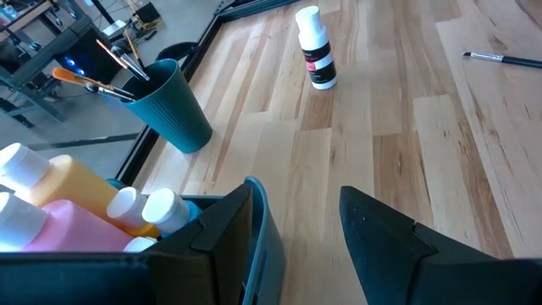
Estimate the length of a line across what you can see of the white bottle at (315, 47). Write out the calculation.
True span ≈ 3.2 cm
Endpoints: (302, 51), (329, 44)
Span in the image = √((329 - 302)² + (51 - 44)²) = 28 px
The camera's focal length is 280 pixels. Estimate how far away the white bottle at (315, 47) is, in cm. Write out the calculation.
Depth = focal length × true span / span in the image = 280 × 3.2 / 28 = 32.0 cm
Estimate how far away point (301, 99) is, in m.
0.370
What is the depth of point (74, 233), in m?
0.157
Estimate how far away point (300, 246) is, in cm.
24.4
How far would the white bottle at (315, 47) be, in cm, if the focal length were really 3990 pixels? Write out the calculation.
Depth = focal length × true span / span in the image = 3990 × 3.2 / 28 = 456.0 cm
